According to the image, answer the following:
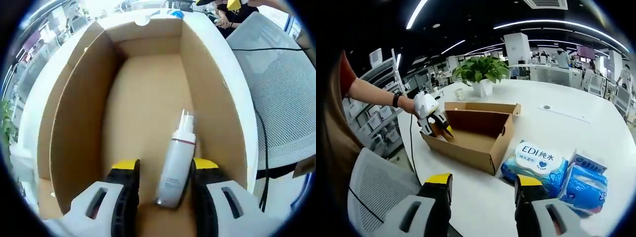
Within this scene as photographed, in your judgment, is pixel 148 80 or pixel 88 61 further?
pixel 148 80

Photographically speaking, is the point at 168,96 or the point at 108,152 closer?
the point at 108,152

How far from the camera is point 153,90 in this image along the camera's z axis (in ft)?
0.564

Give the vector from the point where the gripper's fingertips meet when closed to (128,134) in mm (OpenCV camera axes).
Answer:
(-47, -22, 20)

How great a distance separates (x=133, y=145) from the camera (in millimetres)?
138

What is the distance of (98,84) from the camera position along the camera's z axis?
0.459 feet

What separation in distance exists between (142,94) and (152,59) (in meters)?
0.089

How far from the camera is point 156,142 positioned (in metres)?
0.140

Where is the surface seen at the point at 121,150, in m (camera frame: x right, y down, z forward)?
(-0.058, 0.050, 0.135)

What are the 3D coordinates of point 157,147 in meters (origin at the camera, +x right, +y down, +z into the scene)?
(-0.007, 0.044, 0.137)

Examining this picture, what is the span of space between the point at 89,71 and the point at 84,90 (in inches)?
1.24

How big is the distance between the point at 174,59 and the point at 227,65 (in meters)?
0.138

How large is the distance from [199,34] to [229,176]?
1.319ft

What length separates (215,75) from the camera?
0.081 meters

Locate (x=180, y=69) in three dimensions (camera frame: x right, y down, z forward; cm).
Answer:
(3.4, -8.8, 18.8)

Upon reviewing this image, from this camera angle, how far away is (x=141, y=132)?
14.5 centimetres

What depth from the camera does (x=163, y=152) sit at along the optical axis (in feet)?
0.441

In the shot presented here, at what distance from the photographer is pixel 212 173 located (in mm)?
71

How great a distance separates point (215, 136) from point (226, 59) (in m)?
0.246

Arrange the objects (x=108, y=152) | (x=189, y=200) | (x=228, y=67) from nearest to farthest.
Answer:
(x=189, y=200) < (x=108, y=152) < (x=228, y=67)

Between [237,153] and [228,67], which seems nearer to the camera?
[237,153]

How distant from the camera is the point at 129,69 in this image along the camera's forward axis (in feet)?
0.632

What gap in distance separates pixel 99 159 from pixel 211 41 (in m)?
0.422

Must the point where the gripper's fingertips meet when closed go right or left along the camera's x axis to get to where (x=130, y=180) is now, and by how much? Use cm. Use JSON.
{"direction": "left", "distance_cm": 2.3}

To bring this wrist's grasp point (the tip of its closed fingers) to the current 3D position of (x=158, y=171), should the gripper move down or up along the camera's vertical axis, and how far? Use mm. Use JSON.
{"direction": "down", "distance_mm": 25}

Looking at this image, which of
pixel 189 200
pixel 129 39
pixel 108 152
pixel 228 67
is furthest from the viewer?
pixel 228 67

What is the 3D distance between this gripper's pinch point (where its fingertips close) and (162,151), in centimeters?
1.1
